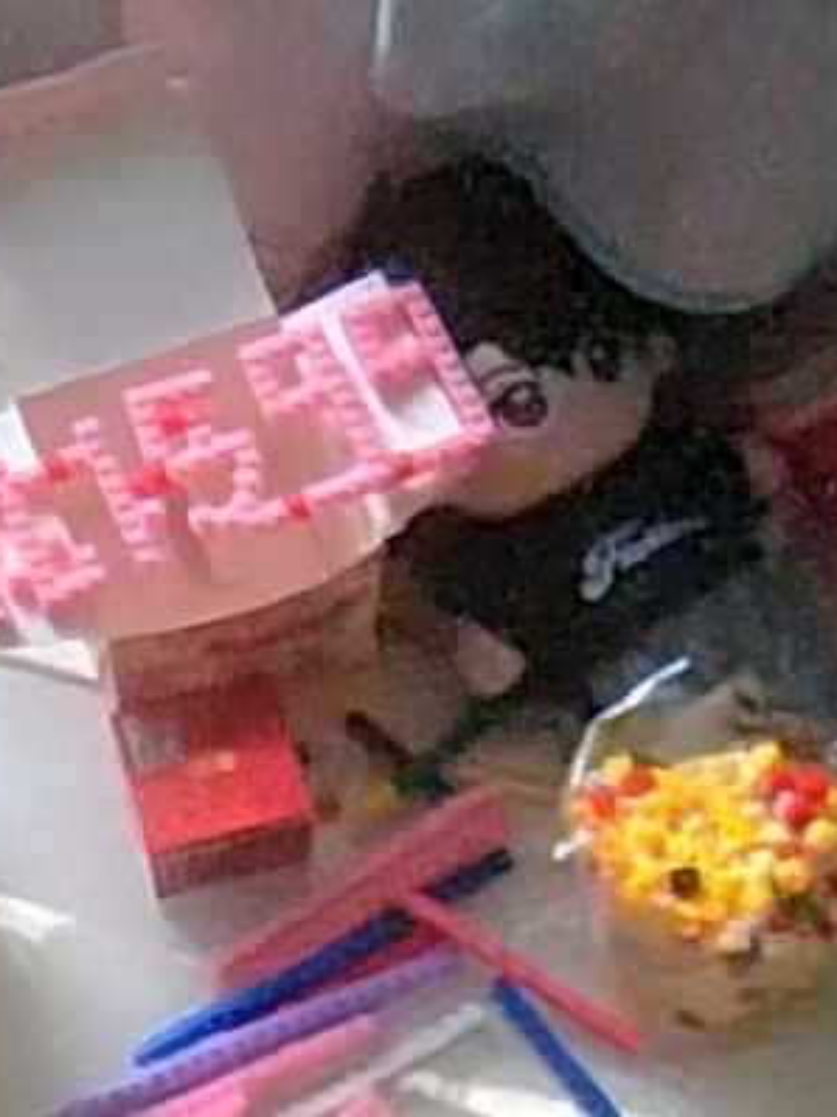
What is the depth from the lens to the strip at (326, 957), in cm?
58.9
